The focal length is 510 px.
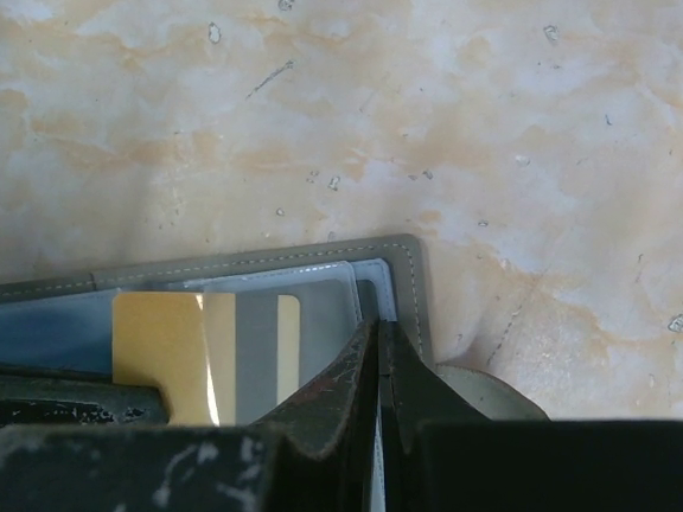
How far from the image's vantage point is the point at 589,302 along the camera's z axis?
5.88 inches

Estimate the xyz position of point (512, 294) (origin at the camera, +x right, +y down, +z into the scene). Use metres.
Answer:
(0.053, 0.012, 0.152)

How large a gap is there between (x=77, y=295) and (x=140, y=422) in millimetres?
45

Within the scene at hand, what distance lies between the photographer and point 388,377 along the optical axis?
3.96 inches

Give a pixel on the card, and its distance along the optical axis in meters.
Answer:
(170, 345), 0.155 meters

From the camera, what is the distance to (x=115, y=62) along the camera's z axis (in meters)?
0.166

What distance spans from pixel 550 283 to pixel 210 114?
11.6 cm

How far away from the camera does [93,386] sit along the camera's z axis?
0.485 ft

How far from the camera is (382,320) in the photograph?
15.2 centimetres

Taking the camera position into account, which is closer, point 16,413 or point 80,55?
point 16,413

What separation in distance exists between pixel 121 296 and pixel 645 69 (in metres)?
0.167

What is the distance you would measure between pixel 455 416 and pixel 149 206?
0.124 meters

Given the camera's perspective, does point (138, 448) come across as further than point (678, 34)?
No

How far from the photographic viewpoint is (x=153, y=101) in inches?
6.48

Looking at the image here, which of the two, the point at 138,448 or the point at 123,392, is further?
the point at 123,392

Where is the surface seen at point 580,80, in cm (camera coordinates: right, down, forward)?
(7.1, -5.2, 14.5)

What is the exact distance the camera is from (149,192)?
0.167m

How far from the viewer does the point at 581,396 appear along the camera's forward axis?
151mm
